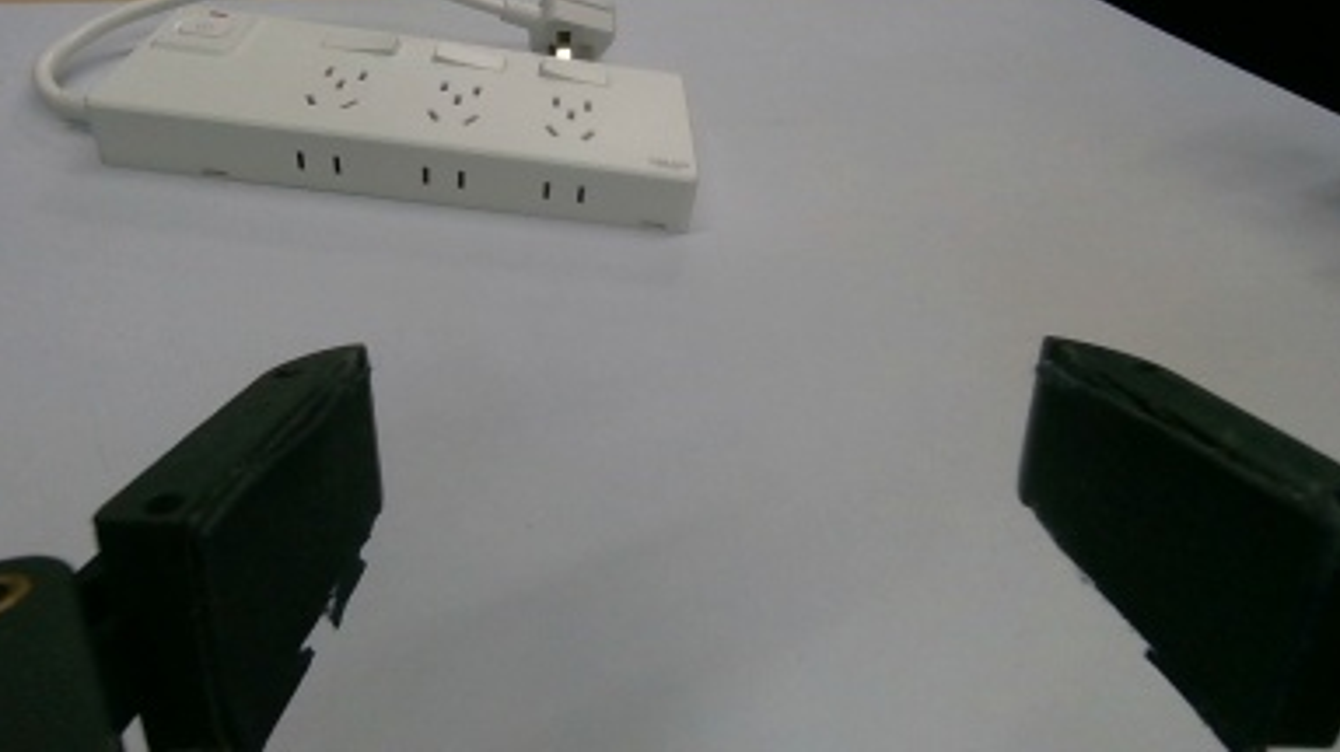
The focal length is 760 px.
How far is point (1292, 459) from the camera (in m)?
0.065
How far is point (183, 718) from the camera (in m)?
0.062
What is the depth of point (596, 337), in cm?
24.6
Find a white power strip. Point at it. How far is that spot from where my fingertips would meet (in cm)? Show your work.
Where the fingertips would meet: at (684, 383), depth ~ 11.4 cm
White power strip: at (257, 96), depth ~ 27.3 cm
Ahead = object depth - fingertip depth = 27.3 - 11.4 = 15.9 cm
Right of the fingertips ~ -14.1 cm
Down from the fingertips ~ -9.3 cm
Straight-line distance = sqrt(ahead**2 + right**2 + down**2) = sqrt(15.9**2 + (-14.1)**2 + (-9.3)**2) = 23.2 cm
